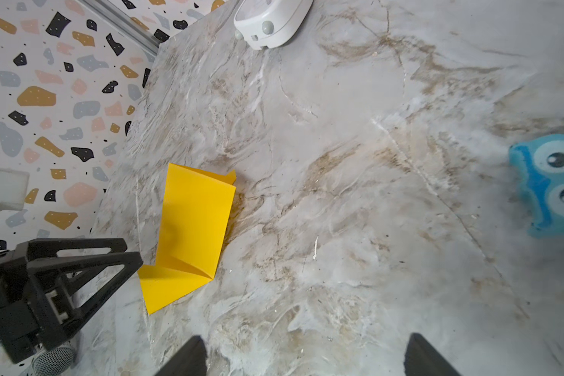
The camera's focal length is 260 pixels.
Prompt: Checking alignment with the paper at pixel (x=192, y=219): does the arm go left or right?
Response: left

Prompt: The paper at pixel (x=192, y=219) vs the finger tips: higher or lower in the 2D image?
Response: higher

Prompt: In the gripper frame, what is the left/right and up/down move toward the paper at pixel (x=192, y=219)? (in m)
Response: left: 0.129 and down: 0.064

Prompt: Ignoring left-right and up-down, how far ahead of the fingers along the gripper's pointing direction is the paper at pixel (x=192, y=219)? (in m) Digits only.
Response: 0.196

